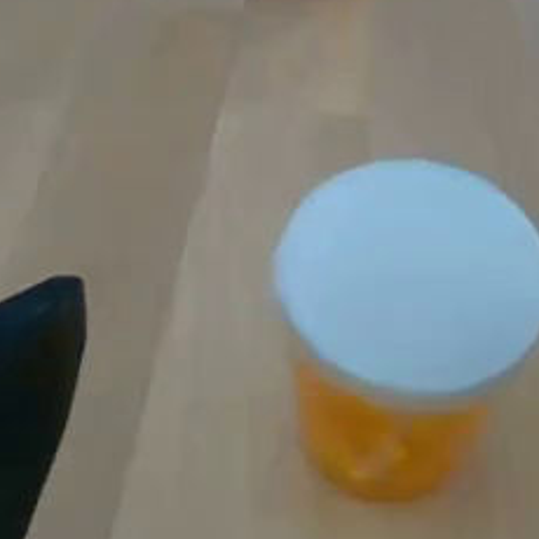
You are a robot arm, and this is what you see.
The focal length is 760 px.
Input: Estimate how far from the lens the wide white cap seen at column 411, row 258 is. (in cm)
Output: 12.8cm.
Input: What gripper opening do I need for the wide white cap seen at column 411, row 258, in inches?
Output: 1.7in.
